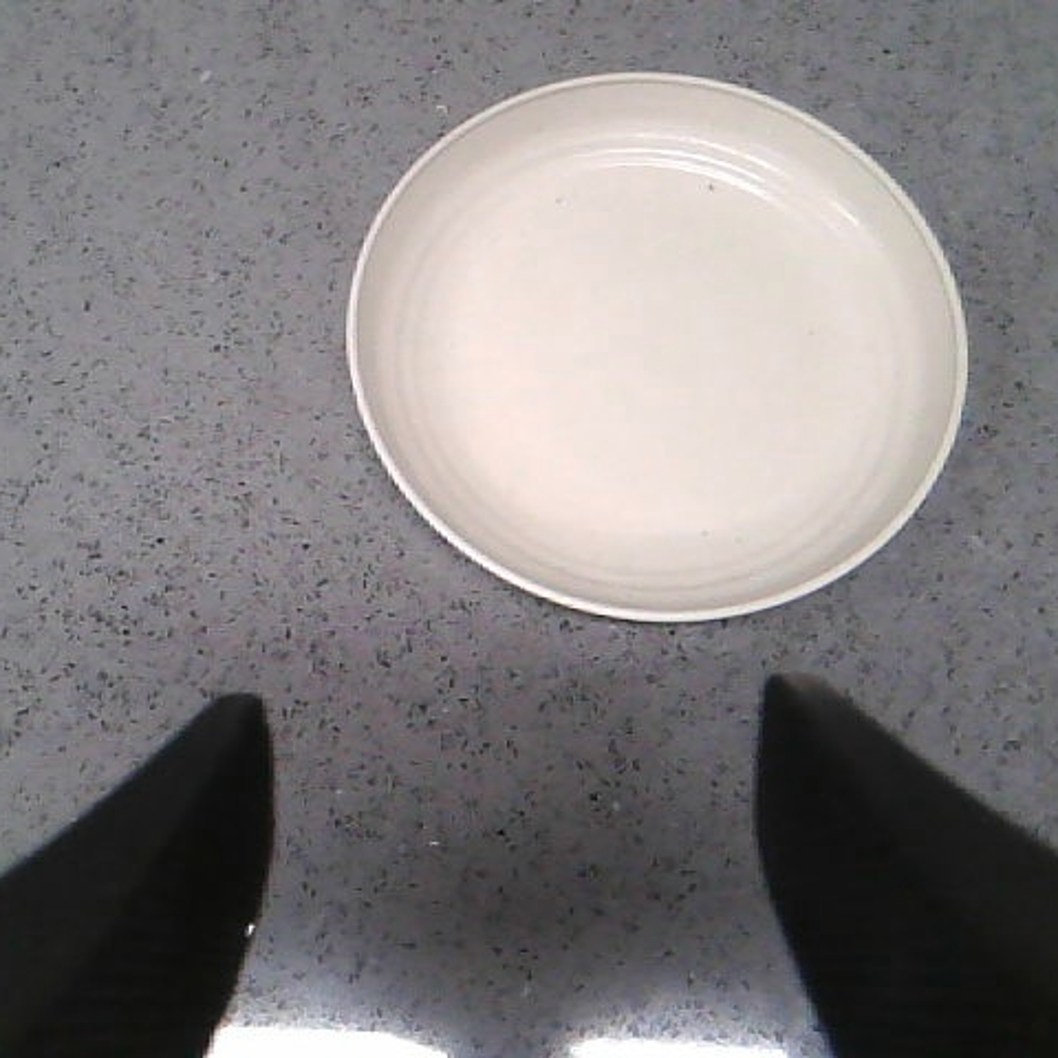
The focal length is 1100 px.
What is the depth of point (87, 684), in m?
0.332
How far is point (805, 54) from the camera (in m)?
0.425
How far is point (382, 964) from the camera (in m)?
0.304
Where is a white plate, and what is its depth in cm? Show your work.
Pixel: (657, 353)
Edges: (349, 346), (964, 346)
Size in pixels = 964 - 349 = 615 px
Actual size ≈ 19.3 cm
Distance = focal length * actual size / size in pixels = 1100 * 19.3 / 615 = 34.5 cm
